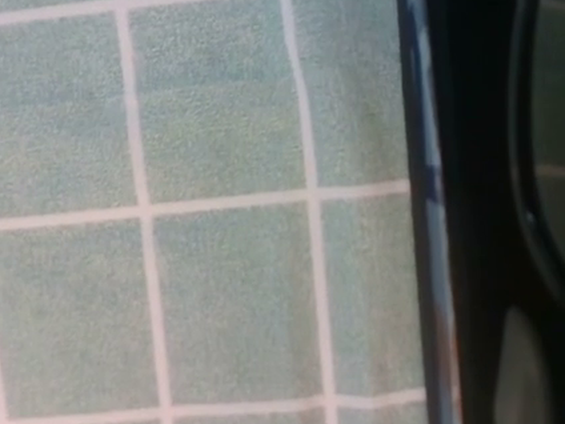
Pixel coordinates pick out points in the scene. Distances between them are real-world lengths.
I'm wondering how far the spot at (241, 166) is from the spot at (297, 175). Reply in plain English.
About 0.014 m, straight-line.
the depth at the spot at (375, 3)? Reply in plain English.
The depth is 0.199 m.
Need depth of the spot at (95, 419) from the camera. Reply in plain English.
It's roughly 0.208 m from the lens.
